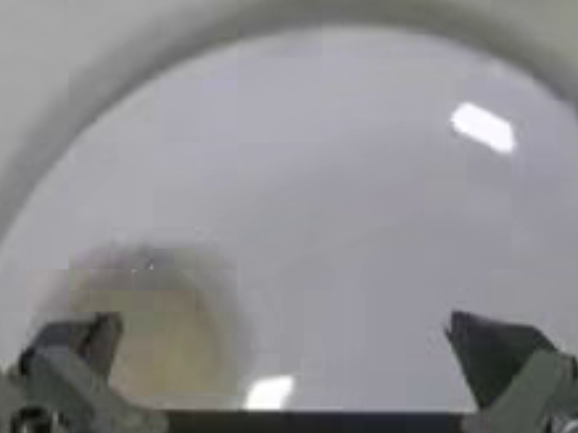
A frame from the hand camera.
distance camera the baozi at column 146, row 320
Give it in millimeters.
365 millimeters

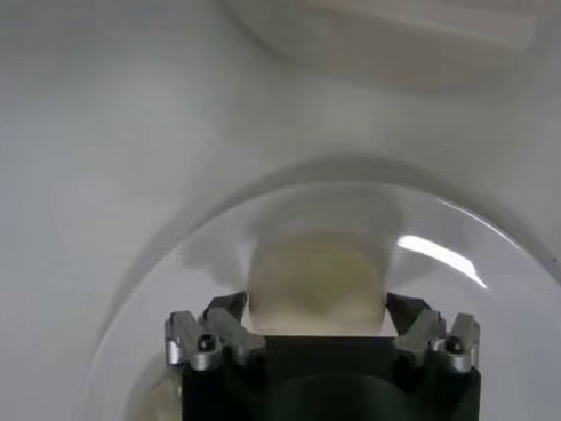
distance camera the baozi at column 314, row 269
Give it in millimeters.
238 millimeters

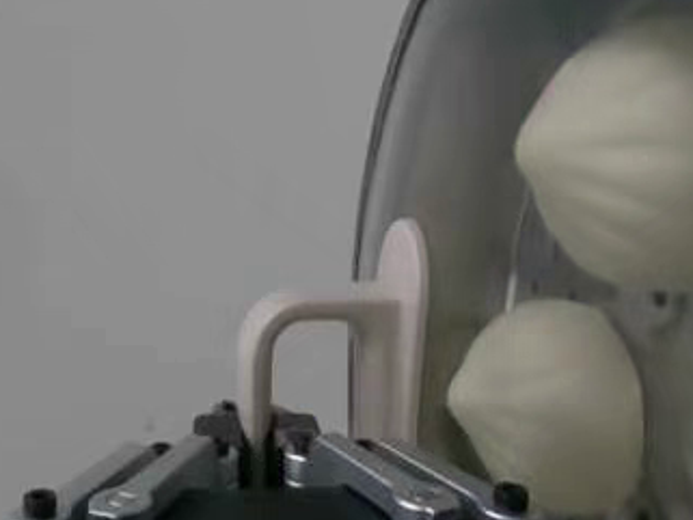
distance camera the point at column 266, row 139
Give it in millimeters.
511 millimeters

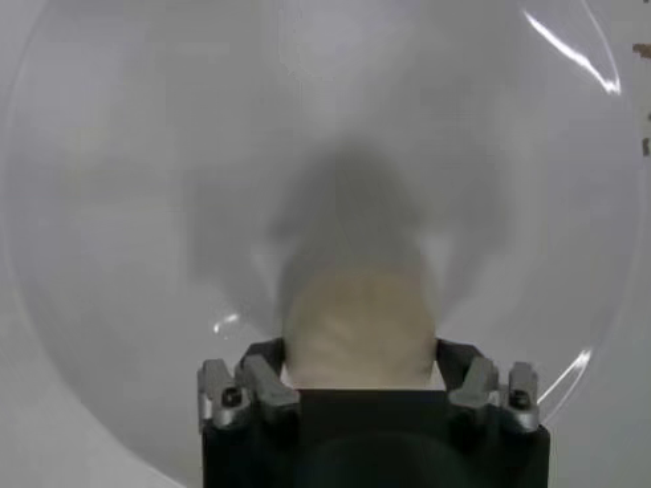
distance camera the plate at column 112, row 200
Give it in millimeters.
223 millimeters

